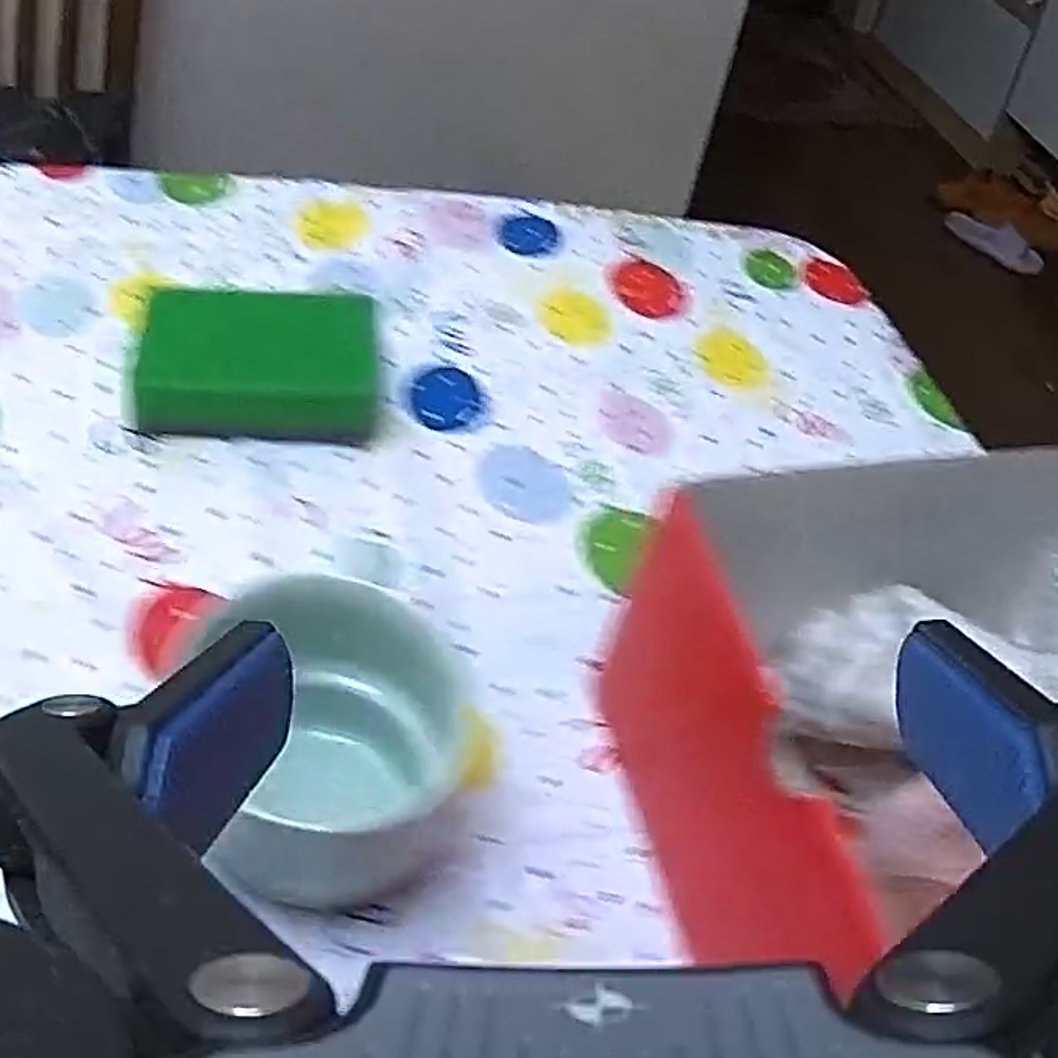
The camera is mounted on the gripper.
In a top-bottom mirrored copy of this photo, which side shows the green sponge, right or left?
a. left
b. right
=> a
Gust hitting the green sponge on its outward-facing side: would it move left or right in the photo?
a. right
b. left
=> a
